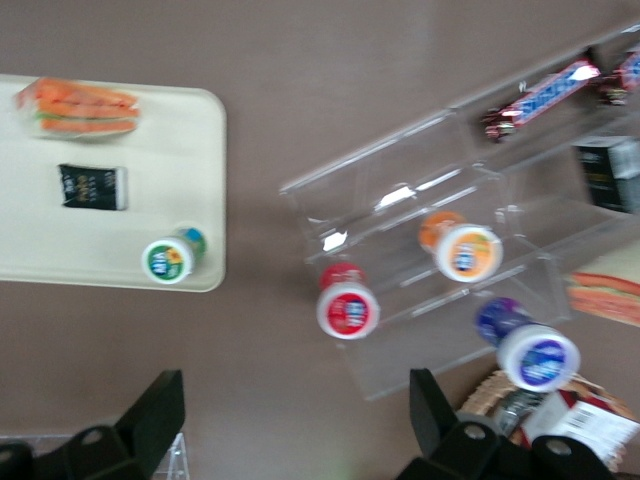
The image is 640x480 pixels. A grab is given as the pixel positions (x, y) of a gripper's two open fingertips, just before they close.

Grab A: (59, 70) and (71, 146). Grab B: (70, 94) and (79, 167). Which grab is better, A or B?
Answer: A

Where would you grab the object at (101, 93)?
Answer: [[59, 75], [76, 141]]

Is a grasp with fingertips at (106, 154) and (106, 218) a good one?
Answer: Yes

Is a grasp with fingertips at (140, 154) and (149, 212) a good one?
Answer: No

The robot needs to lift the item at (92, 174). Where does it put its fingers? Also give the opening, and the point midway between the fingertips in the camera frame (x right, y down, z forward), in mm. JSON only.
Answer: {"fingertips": [[96, 157], [99, 213]], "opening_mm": 73, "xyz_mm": [-294, -71, 498]}

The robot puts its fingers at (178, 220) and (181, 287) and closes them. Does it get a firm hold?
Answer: Yes

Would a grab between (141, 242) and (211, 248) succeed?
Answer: Yes

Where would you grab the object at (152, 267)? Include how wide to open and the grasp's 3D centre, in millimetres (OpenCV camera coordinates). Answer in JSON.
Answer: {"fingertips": [[156, 230], [197, 277]], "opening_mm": 71, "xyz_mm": [-171, 16, 445]}

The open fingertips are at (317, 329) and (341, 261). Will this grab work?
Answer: Yes

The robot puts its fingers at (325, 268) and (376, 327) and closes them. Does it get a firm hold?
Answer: Yes

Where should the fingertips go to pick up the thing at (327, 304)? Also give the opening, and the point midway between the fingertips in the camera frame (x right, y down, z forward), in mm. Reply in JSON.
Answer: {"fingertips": [[307, 306], [384, 295]], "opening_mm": 80, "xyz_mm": [22, 62, 399]}

